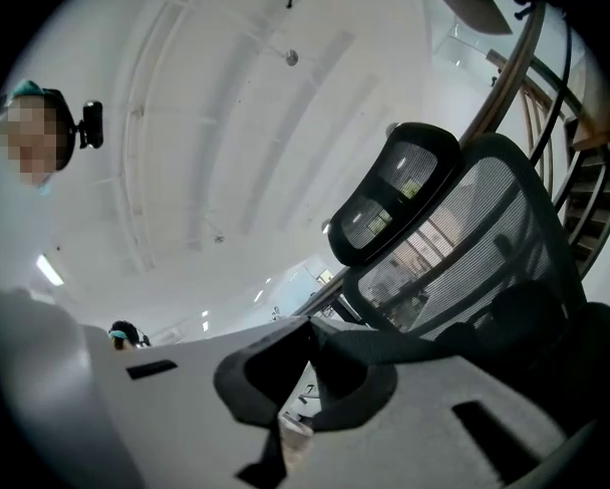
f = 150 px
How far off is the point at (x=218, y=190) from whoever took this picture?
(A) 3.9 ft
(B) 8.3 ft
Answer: B
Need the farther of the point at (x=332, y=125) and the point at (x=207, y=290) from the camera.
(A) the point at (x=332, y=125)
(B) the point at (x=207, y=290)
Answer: B
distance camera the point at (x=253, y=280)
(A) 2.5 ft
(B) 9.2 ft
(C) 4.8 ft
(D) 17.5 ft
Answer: D
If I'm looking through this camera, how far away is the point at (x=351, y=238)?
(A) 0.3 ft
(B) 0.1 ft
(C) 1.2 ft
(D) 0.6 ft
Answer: C
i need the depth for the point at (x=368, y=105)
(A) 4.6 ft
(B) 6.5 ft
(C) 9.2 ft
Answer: C
